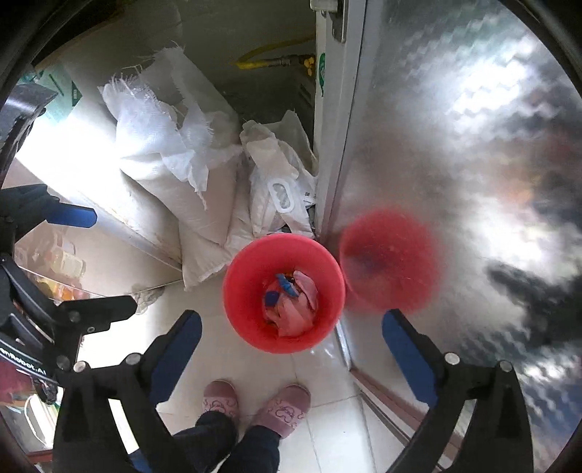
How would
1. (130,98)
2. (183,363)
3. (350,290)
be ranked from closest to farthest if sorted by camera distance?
(183,363) < (130,98) < (350,290)

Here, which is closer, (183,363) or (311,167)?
(183,363)

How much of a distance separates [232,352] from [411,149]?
2.051 feet

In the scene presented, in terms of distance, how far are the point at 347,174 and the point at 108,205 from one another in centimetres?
35.1

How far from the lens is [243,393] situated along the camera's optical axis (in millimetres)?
518

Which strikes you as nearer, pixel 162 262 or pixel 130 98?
pixel 130 98

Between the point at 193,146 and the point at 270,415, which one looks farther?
the point at 270,415

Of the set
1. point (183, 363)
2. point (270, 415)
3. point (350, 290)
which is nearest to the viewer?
point (183, 363)

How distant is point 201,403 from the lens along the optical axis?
1.666ft

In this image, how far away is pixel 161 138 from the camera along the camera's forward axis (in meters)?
0.23

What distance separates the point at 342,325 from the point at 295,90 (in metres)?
0.54

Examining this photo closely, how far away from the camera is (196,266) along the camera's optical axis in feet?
1.63

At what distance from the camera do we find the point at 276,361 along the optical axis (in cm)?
55.0

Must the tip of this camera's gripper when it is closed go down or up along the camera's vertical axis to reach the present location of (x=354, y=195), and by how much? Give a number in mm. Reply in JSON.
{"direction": "up", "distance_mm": 92}

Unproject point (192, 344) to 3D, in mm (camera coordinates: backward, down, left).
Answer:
(-92, 47, 49)

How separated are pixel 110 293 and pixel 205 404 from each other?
47.1 cm

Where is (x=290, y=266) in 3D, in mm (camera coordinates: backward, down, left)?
(-539, 48, 4)

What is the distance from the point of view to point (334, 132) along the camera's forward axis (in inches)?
7.43

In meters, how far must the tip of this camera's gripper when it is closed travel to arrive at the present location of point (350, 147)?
0.15

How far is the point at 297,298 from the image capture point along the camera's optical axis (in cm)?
54.0

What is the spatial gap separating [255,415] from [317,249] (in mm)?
504

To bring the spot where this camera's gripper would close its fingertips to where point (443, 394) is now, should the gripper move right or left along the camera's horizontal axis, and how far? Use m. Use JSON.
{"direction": "right", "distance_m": 0.049}

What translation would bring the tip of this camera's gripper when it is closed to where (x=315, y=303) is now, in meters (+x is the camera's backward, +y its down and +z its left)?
(-0.396, 0.102, -0.055)

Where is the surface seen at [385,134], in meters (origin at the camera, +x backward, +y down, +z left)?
(-0.127, -0.077, -0.064)

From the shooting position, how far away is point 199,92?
0.862ft

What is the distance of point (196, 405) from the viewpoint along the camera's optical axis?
505mm

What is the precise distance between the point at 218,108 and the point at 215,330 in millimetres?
563
